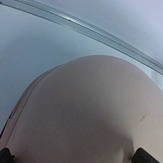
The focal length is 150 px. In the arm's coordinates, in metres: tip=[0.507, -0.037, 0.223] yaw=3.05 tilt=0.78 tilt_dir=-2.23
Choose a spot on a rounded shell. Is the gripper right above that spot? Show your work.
Rounded shell: at (104, 124)
Going straight down, the gripper lands at: (73, 159)
Gap right in the picture ≈ 0.026 m
Gap up in the picture ≈ 0.022 m
Picture right, in the arm's axes = (cos(yaw), sin(yaw)) = (cos(3.05), sin(3.05)) = (-0.996, 0.091)
Picture up, in the arm's axes = (-sin(yaw), cos(yaw)) = (-0.091, -0.996)
Move = gap right · picture right + gap up · picture up = 0.026 · (-0.996, 0.091) + 0.022 · (-0.091, -0.996) = (-0.028, -0.020) m
Goal = tip + move = (0.507, -0.037) + (-0.028, -0.020) = (0.479, -0.057) m
Distance to move = √((-0.028)² + (-0.020)²) = 0.034 m
Lined up (within 0.02 m)? 0.034 ≥ 0.02, so no
